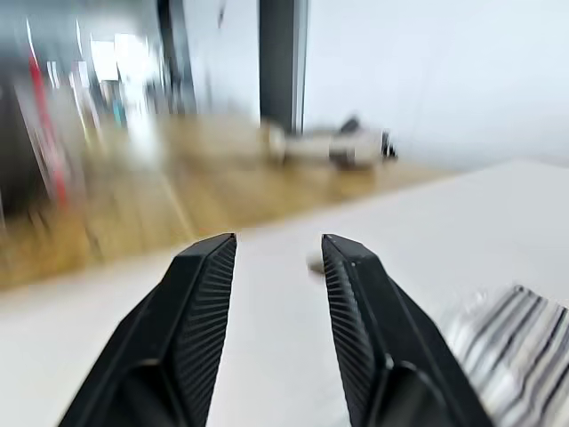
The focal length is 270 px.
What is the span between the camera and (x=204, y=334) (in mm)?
66

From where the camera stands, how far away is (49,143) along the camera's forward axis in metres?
0.438

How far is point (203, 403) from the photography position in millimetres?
65

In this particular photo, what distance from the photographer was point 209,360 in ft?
0.227

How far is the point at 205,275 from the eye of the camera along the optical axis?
7.0cm

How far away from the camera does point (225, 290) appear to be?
8.5 centimetres
